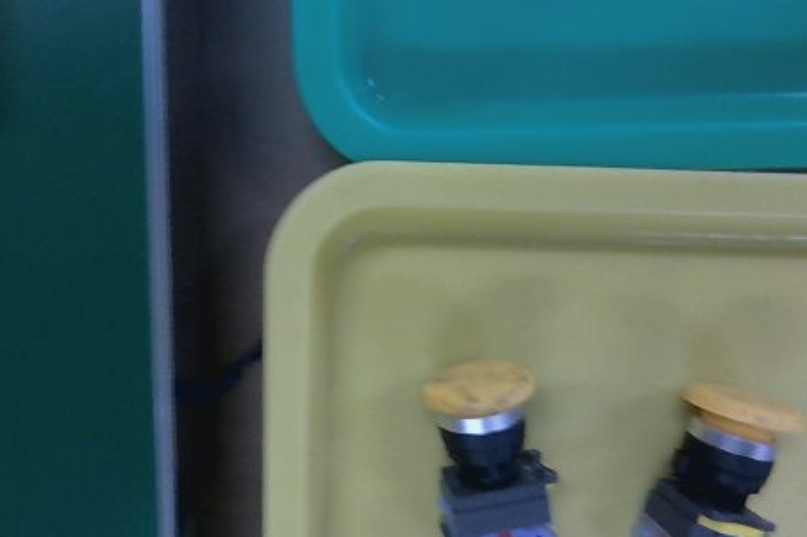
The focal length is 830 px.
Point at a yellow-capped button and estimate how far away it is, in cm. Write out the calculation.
Pixel: (481, 388)
Edges: (422, 389), (534, 389)
Apparent size = 534 − 422 = 112 px
Physical size ≈ 3.6 cm
Distance from the camera = focal length × physical size ÷ apparent size = 830 × 3.6 ÷ 112 = 26.7 cm
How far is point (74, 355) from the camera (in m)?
0.223
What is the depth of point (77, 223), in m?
0.215
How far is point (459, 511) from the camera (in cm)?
28.0
